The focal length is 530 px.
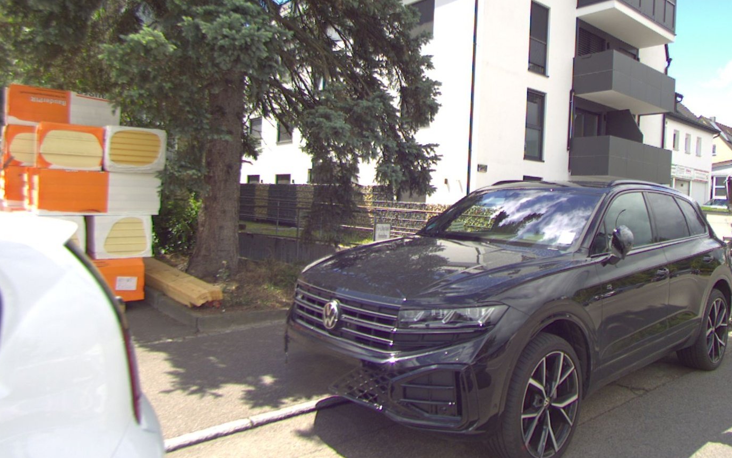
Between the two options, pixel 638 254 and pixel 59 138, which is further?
pixel 59 138

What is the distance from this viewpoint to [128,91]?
551cm

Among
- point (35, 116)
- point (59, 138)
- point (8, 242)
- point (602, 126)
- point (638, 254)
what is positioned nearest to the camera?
point (8, 242)

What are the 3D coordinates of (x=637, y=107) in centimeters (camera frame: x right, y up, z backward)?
(1111, 475, -2054)

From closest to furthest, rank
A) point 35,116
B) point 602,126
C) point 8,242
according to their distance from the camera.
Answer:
1. point 8,242
2. point 35,116
3. point 602,126

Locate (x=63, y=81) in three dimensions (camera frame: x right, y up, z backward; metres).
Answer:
(-4.76, 2.25, -8.67)

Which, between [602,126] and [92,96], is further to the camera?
[602,126]

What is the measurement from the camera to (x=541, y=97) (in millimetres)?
17419

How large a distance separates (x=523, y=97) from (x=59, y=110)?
1333 cm

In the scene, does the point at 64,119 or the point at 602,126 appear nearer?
the point at 64,119

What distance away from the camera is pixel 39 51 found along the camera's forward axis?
7.00 meters

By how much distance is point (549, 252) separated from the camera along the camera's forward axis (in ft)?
10.8

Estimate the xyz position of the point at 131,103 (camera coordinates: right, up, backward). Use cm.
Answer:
(-239, 124, -556)

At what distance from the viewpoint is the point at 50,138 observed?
5.94m

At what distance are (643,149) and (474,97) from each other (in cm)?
760

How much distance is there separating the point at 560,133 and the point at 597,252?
15.8m

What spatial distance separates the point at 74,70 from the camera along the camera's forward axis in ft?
28.1

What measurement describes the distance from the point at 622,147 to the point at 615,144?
0.49m

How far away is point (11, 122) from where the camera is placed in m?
6.73

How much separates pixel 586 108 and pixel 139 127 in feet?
56.4

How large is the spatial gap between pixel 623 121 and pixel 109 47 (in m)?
19.2

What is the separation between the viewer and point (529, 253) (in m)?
3.28

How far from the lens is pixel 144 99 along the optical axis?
559 centimetres
